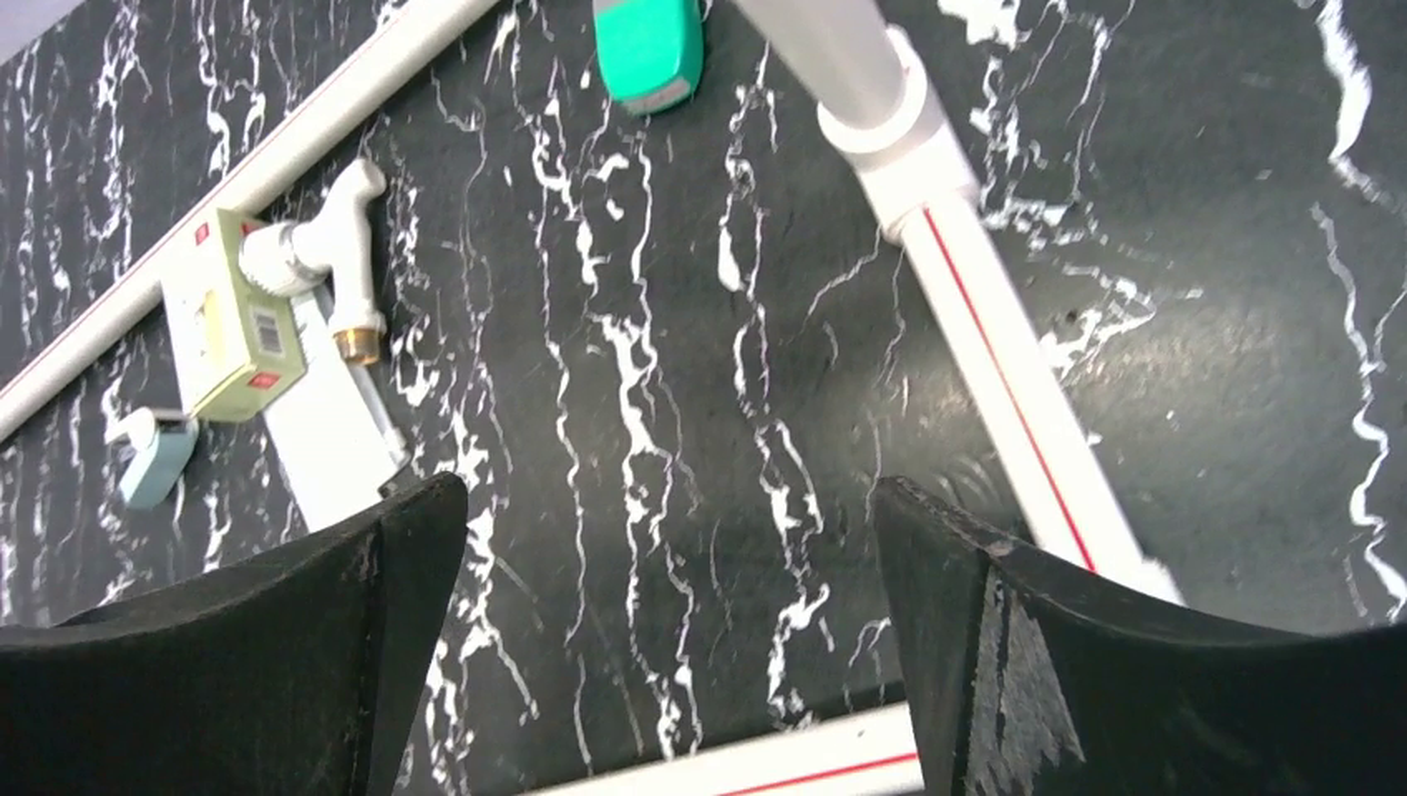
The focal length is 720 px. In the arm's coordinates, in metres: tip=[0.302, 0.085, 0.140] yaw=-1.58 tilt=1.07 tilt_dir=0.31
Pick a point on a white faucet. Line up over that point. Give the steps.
White faucet: pixel (324, 257)
Spot straight below the gripper: (852, 488)
Offset right in the image ≈ -0.275 m
Offset up in the image ≈ 0.122 m
Image right, in the arm's axes = (cos(yaw), sin(yaw)) = (cos(-1.58), sin(-1.58)) = (-0.009, -1.000)
Image up, in the arm's axes = (-sin(yaw), cos(yaw)) = (1.000, -0.009)
Move = offset right * image right + offset up * image up = -0.275 * (-0.009, -1.000) + 0.122 * (1.000, -0.009) = (0.124, 0.274) m
Target = tip + move = (0.302, 0.085) + (0.124, 0.274) = (0.426, 0.359) m
Distance to move = sqrt(0.124^2 + 0.274^2) = 0.301 m
Lined up before moving (within 0.02 m)? 0.301 >= 0.02, so no
